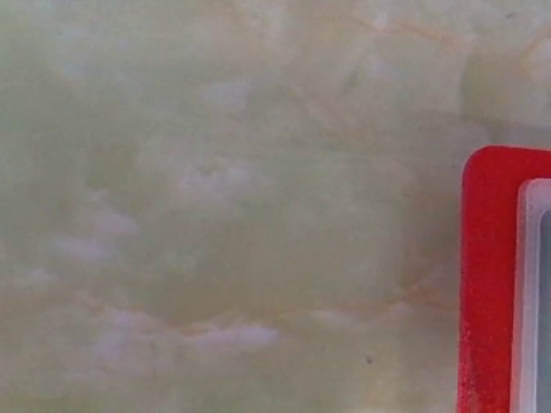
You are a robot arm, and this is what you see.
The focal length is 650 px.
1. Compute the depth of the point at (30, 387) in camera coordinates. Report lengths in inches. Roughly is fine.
The z-distance from the camera to the point at (30, 387) is 5 inches.
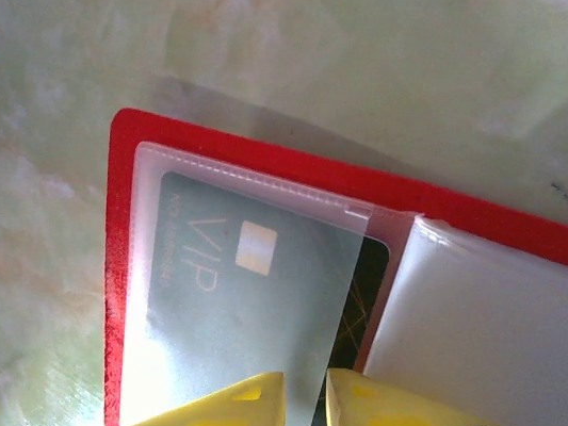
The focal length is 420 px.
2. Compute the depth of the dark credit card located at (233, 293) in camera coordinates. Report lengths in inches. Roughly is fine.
The z-distance from the camera to the dark credit card located at (233, 293) is 4 inches.
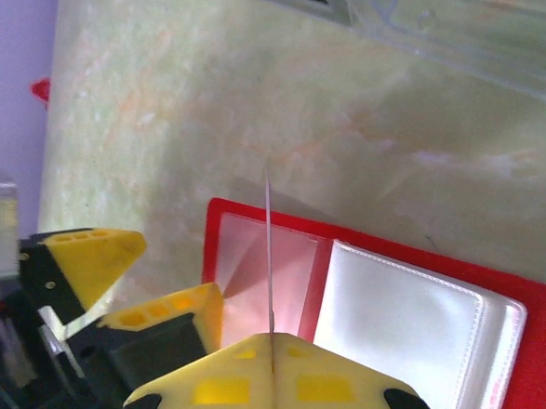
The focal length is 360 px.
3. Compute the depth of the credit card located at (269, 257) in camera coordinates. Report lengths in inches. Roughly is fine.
The z-distance from the camera to the credit card located at (269, 257) is 7 inches.
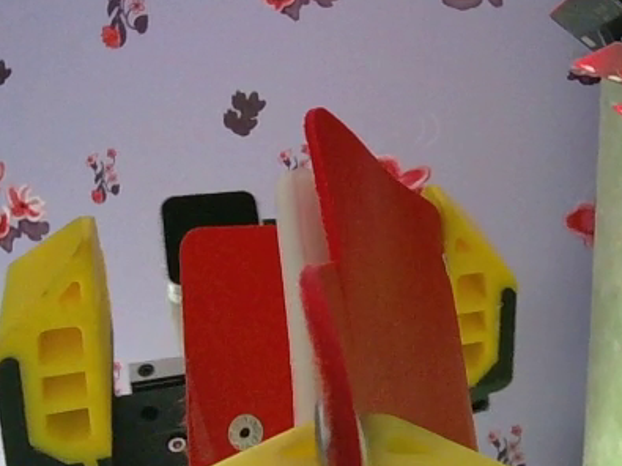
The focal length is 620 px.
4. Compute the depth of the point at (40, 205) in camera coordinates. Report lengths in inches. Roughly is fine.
The z-distance from the camera to the point at (40, 205) is 31 inches.
